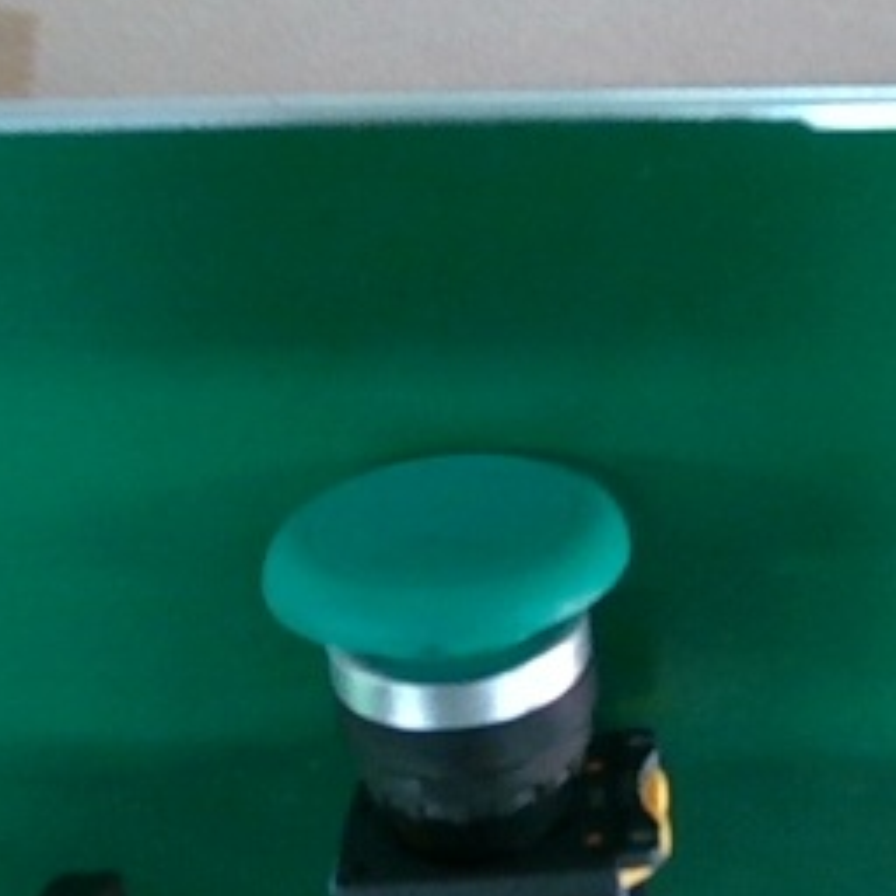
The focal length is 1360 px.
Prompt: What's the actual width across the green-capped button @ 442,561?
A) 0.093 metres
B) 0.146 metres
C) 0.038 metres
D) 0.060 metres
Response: C

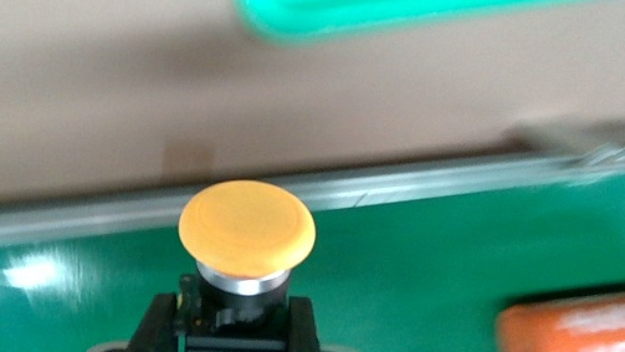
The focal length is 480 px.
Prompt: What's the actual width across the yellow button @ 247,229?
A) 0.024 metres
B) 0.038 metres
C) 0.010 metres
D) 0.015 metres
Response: B

